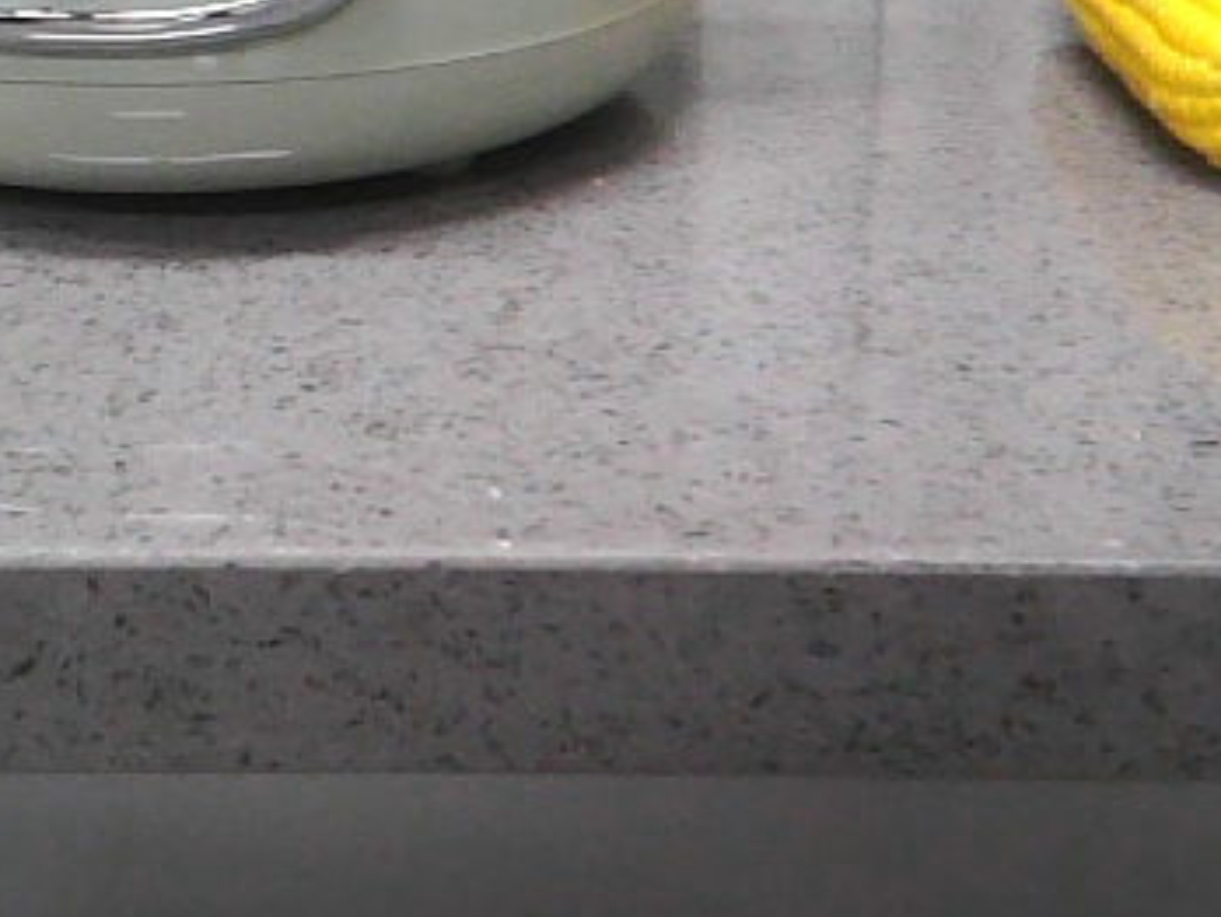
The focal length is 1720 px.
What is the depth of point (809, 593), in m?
0.252
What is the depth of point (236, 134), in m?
0.339
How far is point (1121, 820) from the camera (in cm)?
29.5
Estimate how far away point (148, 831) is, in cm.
29.5
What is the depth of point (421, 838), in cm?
29.5
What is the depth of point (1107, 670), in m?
0.258
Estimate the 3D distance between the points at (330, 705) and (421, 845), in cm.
4.9
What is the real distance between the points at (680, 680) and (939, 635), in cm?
3.9
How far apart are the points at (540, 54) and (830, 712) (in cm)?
15.8
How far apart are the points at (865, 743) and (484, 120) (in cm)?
15.6
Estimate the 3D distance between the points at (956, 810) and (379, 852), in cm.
9.9
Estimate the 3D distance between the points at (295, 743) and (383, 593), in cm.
3.0
